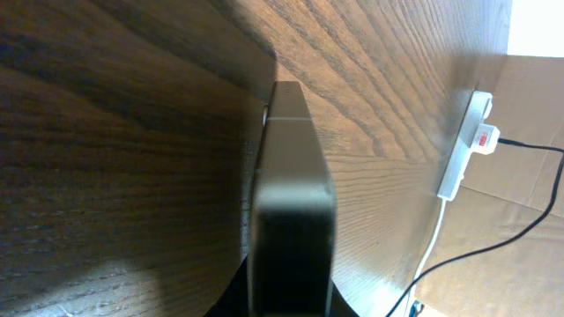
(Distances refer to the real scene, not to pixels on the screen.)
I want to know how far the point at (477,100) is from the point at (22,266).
62.1 centimetres
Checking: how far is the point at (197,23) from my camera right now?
7.5 centimetres
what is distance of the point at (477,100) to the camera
51.3 centimetres
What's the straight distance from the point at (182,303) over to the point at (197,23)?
9.3 centimetres
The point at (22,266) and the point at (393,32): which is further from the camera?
the point at (393,32)
